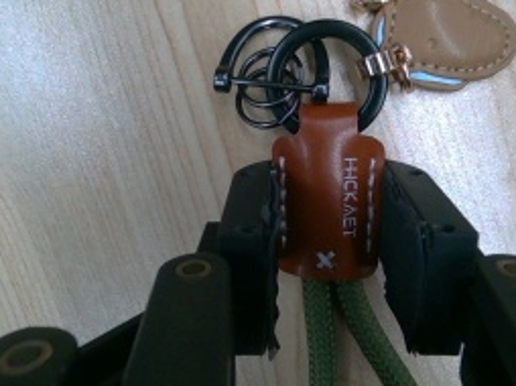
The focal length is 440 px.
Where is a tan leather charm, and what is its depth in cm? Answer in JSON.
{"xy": [328, 159], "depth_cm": 8.5}
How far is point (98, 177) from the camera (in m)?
0.111
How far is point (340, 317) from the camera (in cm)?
10.7
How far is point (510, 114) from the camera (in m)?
0.107
